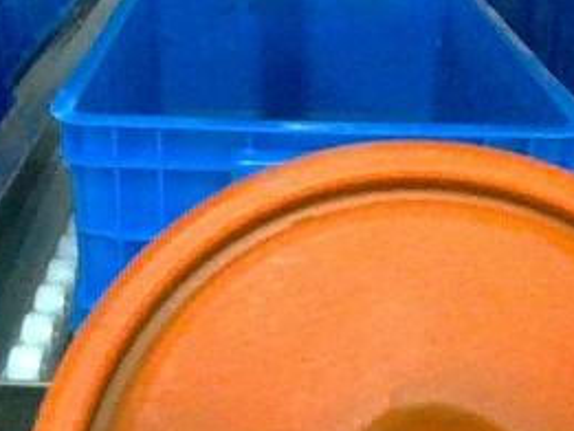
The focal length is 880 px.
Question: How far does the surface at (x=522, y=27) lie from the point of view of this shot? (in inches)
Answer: 42.8 inches.

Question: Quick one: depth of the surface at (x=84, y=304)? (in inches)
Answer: 22.6 inches.

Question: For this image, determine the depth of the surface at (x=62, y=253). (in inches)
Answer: 27.4 inches.

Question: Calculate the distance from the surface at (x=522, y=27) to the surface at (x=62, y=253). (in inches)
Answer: 26.1 inches.

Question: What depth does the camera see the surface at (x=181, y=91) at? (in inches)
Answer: 36.0 inches.

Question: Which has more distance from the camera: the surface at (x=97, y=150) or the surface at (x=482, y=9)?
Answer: The surface at (x=482, y=9).

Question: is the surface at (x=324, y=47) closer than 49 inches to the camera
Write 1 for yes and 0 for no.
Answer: 1

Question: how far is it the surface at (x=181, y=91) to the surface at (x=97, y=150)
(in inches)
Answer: 16.3 inches.

